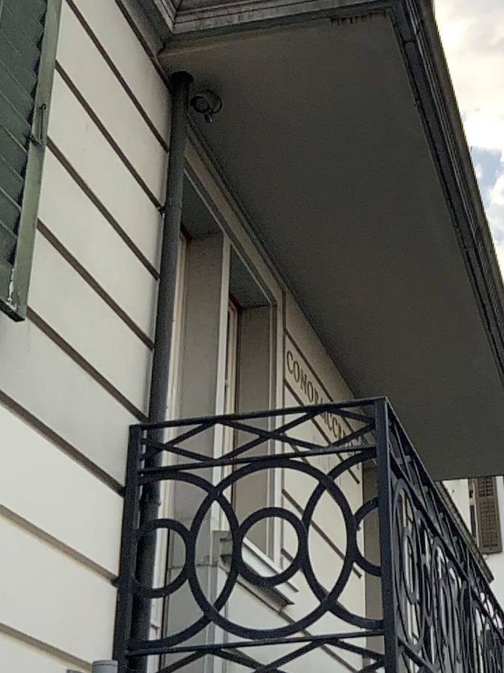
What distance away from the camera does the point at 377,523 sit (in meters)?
3.59

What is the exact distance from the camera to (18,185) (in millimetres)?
3217

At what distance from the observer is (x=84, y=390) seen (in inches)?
146

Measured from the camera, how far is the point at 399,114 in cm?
488

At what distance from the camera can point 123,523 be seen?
152 inches

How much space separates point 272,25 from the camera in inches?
174

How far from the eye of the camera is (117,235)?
163 inches

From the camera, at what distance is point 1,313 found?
317cm
